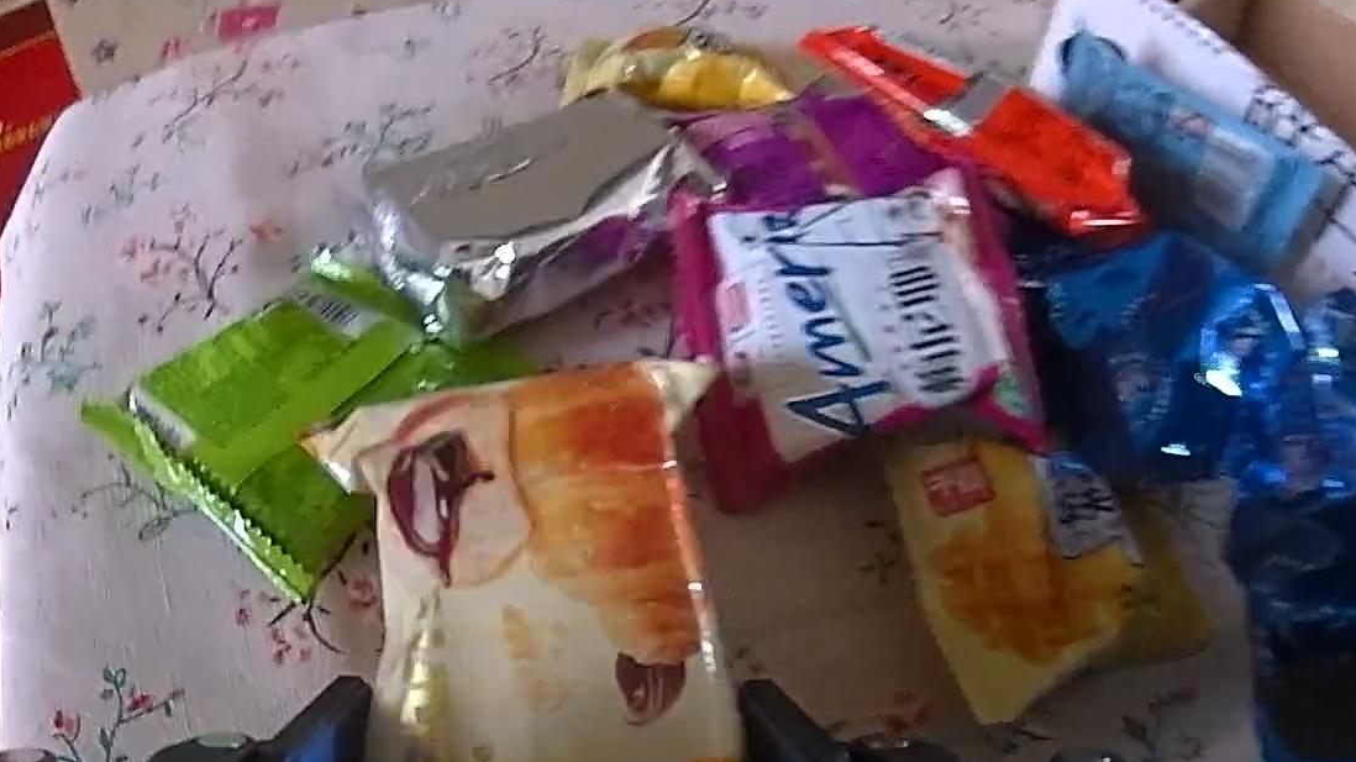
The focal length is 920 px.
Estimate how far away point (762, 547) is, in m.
0.192
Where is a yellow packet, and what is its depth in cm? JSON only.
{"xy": [1024, 556], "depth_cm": 17.3}
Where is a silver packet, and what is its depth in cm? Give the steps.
Pixel: (495, 227)
Endpoints: (378, 268), (702, 163)
Size in pixels = √((702 - 378)² + (268 - 163)²) = 341 px
True size ≈ 8.5 cm
Distance from the camera = focal length × true size / size in pixels = 920 × 8.5 / 341 = 22.9 cm
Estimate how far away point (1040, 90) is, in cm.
28.9
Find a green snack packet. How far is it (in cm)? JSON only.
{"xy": [214, 422], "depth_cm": 18.8}
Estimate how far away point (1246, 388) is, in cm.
15.5
